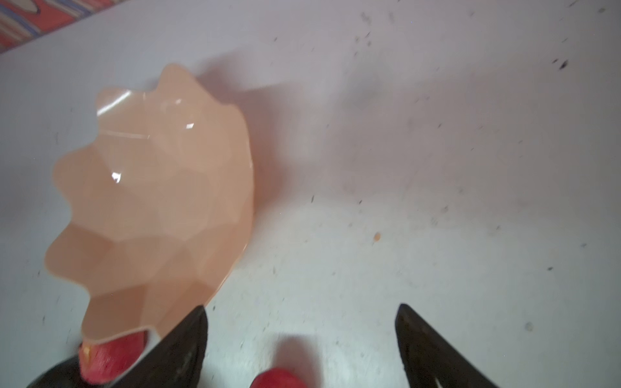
Operator: If someone wants the gripper to touch the red apple at column 106, row 360, which way, left or right, should they move it in the camera's view?
Robot: left
Operator: If the gripper's shell got scuffed by the red apple at column 106, row 360, which side, left or right in the camera's view, would the scuff most likely be on?
Robot: left
